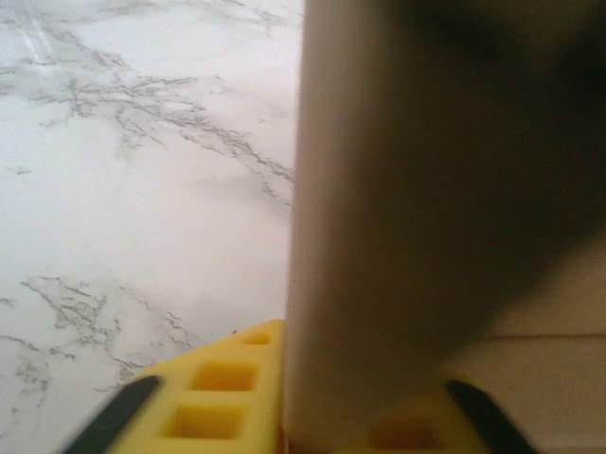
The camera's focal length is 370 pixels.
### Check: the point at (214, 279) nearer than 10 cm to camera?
Nope.

